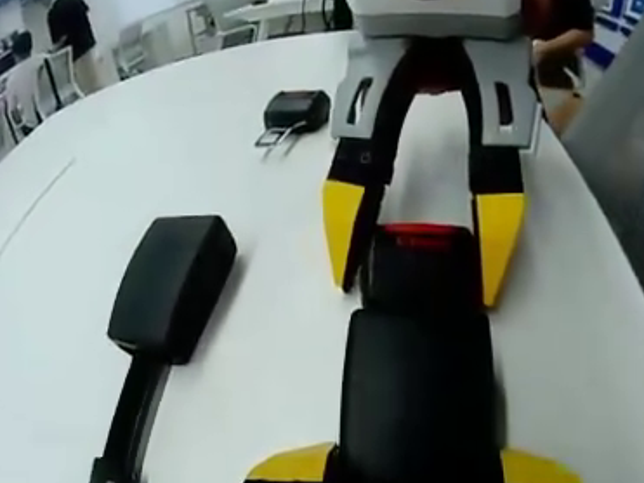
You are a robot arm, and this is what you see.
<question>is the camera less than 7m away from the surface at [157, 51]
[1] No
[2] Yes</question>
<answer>2</answer>
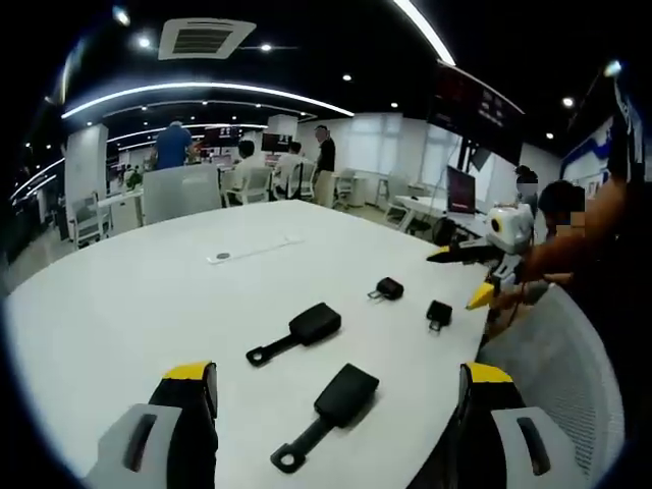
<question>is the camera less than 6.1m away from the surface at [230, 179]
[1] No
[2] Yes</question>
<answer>2</answer>
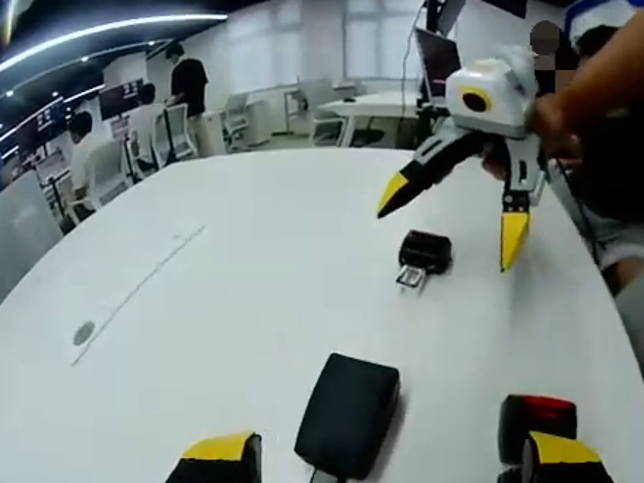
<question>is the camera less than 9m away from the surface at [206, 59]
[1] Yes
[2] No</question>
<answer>1</answer>
